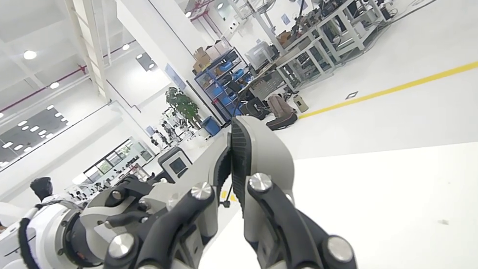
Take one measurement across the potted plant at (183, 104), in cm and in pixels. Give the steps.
Actual size ≈ 114.1 cm
Edges: (167, 91), (200, 119)
Apparent size = √((200 − 167)² + (119 − 91)²) = 43 px
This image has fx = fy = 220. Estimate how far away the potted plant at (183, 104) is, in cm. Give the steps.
Distance from the camera = focal length × actual size / apparent size = 220 × 114.1 / 43 = 583.8 cm
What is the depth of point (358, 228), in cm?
37.3
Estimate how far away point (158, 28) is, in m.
4.527
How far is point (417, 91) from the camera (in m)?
1.791
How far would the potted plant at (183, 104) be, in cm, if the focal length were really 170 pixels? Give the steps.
Distance from the camera = focal length × actual size / apparent size = 170 × 114.1 / 43 = 451.1 cm
